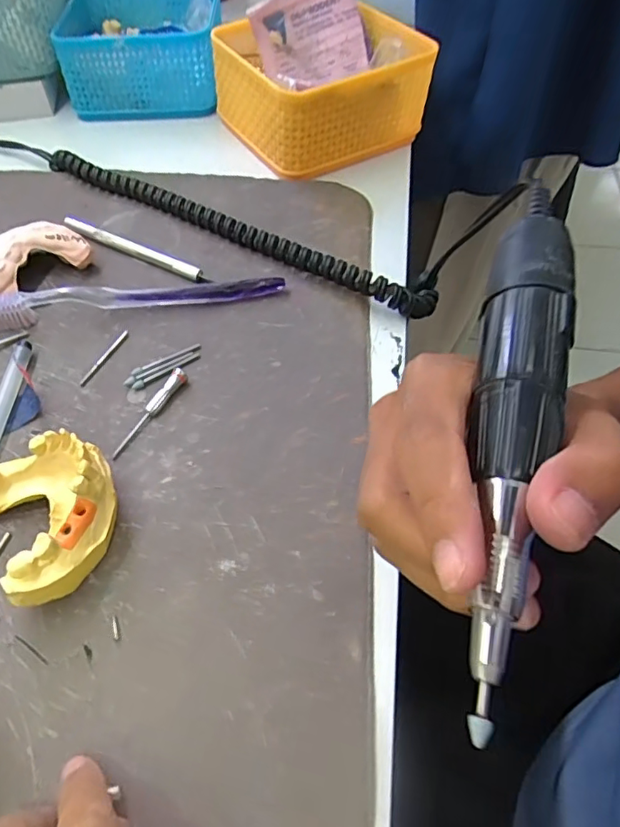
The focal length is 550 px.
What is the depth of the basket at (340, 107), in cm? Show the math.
Opposite edges: (212, 55), (437, 55)
True size ≈ 17.6 cm
Size in the image = 437 − 212 = 225 px
Depth = focal length × true size ÷ size in the image = 550 × 17.6 ÷ 225 = 43.0 cm
